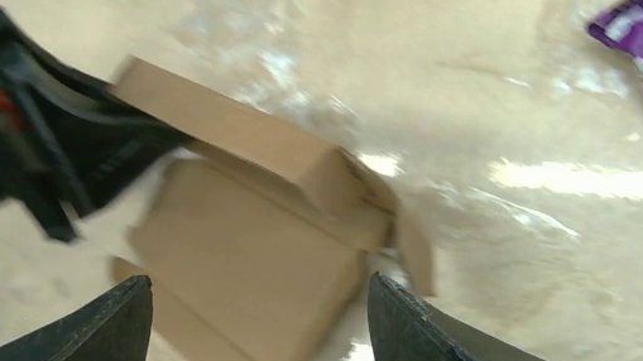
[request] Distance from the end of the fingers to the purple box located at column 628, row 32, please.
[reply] 18.1 cm.
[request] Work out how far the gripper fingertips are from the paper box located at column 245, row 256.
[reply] 13.3 cm.
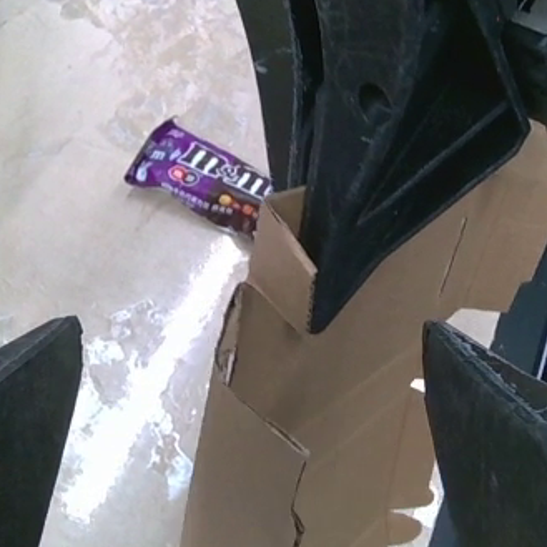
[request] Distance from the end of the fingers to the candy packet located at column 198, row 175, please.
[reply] 27.4 cm.
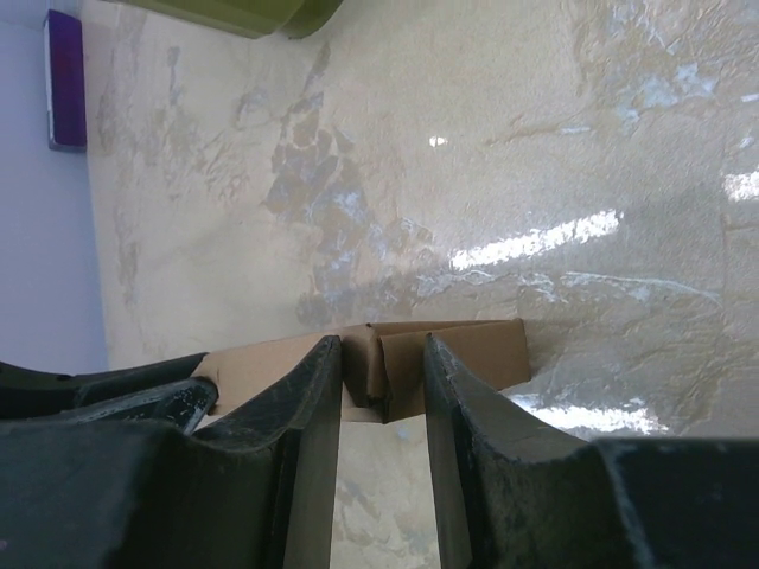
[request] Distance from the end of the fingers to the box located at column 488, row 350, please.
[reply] 4.5 cm.
